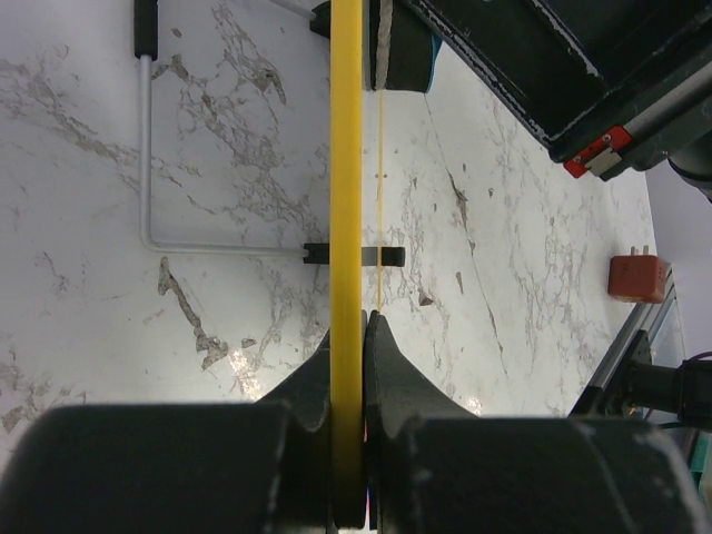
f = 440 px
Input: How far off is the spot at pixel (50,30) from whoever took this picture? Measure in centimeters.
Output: 18.8
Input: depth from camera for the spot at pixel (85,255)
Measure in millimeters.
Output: 196
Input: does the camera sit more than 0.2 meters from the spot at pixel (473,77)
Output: yes
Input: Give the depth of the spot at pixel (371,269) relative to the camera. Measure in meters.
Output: 0.312
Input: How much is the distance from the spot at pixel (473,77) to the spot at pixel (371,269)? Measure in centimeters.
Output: 21.8
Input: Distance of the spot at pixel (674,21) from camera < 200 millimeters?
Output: yes
